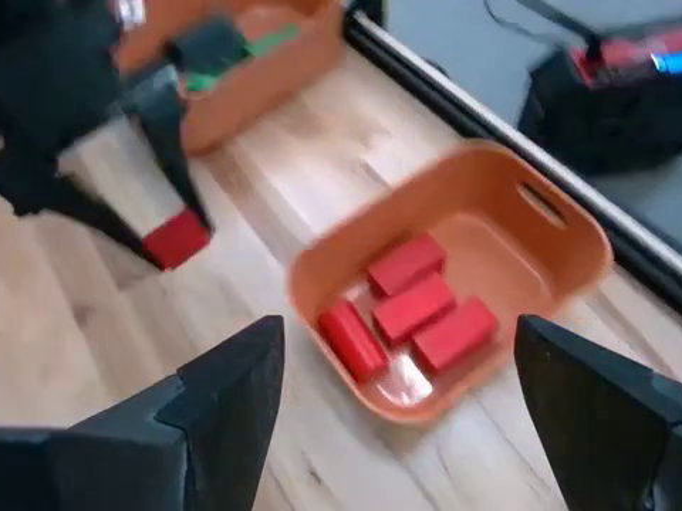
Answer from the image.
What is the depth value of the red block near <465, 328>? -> 34.2 centimeters
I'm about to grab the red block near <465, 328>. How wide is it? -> 3.1 centimeters
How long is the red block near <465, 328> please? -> 6.5 centimeters
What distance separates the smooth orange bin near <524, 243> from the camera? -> 39.1 centimeters
